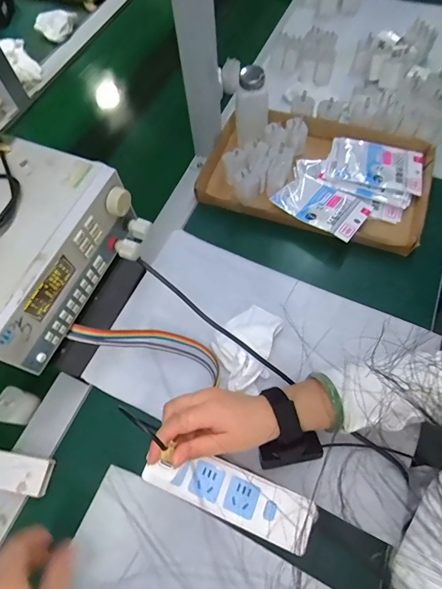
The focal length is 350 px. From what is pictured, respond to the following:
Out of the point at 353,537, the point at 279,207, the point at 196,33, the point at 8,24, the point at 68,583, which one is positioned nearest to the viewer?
the point at 68,583

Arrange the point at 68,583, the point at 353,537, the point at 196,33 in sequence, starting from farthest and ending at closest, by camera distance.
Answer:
the point at 196,33 > the point at 353,537 > the point at 68,583

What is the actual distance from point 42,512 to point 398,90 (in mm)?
849

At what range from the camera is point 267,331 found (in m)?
0.460

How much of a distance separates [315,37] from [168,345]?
665 millimetres

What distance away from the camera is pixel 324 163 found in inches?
23.66

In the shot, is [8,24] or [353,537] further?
[8,24]

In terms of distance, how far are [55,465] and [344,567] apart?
345 mm

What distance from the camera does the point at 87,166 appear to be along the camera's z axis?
14.61 inches

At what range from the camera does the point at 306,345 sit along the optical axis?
0.476 m

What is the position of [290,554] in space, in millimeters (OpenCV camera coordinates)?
(71, 269, 365)

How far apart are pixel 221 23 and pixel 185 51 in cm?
77.3

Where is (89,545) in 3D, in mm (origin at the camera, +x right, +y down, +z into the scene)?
(-145, 277, 388)

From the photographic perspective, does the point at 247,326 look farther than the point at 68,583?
Yes

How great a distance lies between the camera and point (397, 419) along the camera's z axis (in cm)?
39.6

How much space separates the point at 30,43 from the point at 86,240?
750 mm

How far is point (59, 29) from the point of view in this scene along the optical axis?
2.648 ft

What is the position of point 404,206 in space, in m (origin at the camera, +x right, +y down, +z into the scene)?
(0.290, -0.139, 0.556)

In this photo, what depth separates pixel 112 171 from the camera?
0.365 metres

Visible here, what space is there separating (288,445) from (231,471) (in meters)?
0.073

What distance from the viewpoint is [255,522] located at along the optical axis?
0.377 meters

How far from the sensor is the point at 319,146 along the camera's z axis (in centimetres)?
68.1

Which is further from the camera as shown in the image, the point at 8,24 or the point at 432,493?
the point at 8,24
